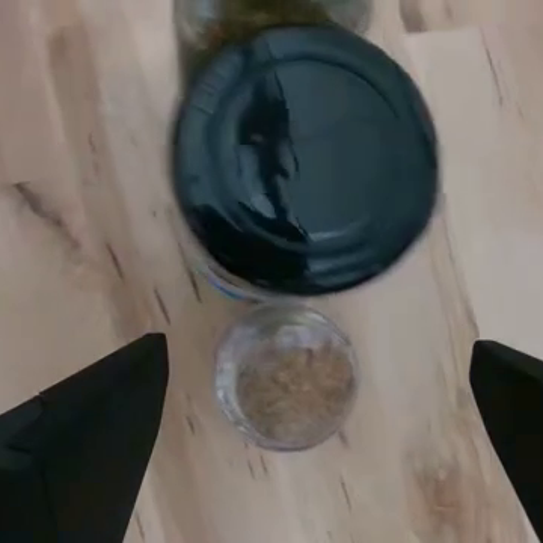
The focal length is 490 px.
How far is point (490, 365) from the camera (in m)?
0.10
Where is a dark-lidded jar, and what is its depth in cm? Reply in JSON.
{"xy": [305, 159], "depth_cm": 7.6}
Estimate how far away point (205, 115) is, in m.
0.07
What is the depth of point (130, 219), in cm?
17.3
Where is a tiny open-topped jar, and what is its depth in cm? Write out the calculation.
Location: (285, 376)
Opposite edges: (214, 377), (356, 377)
Apparent size = 356 − 214 = 142 px
True size ≈ 3.5 cm
Depth = focal length × true size ÷ apparent size = 490 × 3.5 ÷ 142 = 12.1 cm
